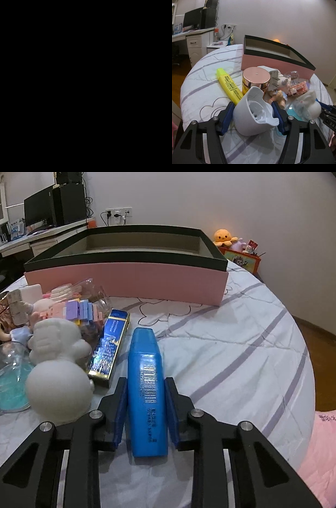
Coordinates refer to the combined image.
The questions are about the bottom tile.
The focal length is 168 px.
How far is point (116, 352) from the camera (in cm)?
13.2
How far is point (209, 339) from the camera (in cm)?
15.3
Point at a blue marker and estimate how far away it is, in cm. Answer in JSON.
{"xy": [146, 372], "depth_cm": 11.1}
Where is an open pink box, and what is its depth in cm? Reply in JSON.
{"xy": [126, 282], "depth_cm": 19.1}
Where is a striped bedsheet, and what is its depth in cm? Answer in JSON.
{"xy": [243, 345], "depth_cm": 14.6}
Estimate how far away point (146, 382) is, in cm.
10.7
